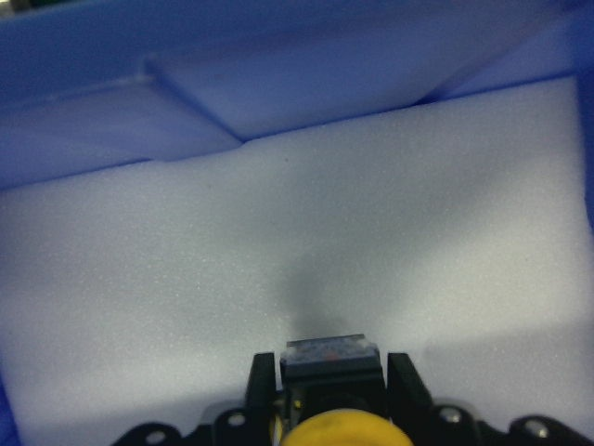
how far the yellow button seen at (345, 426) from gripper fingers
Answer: Estimated at 4.4 centimetres.
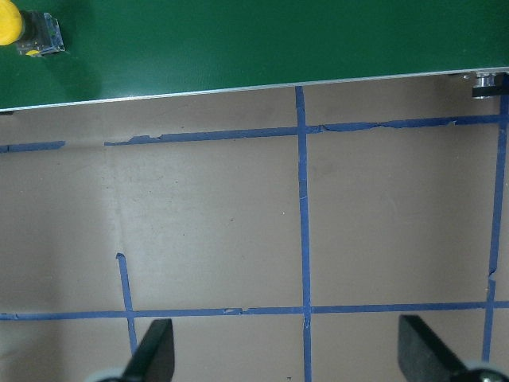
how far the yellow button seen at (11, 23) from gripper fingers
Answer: Estimated at 34.7 centimetres.
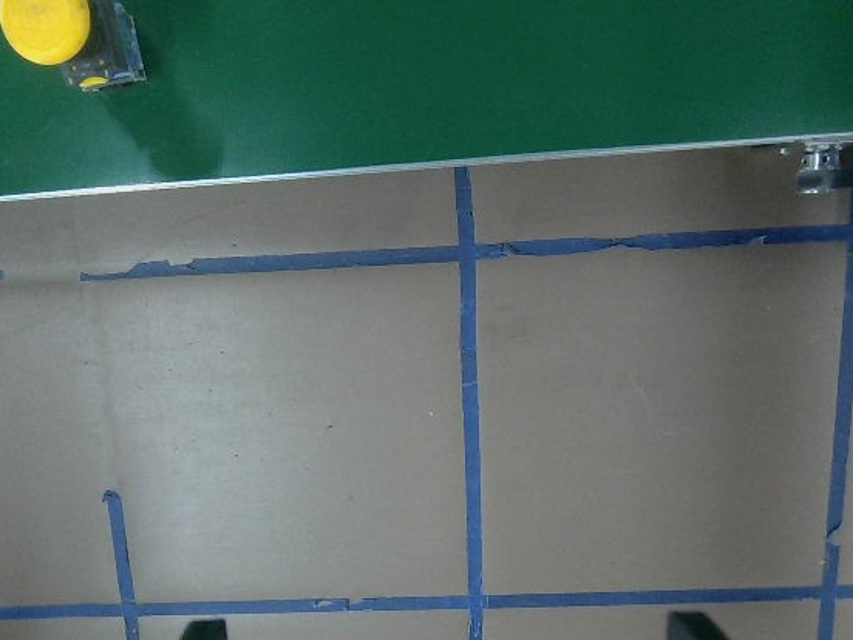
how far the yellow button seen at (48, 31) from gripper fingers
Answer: Estimated at 31.3 centimetres.
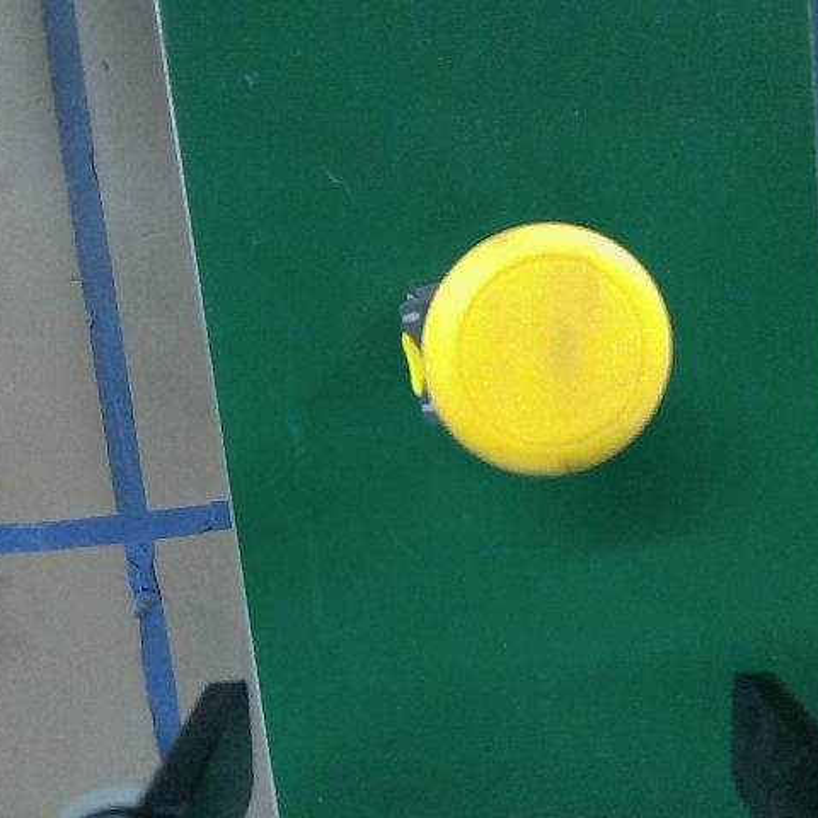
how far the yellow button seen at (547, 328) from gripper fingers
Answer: Estimated at 7.6 centimetres.
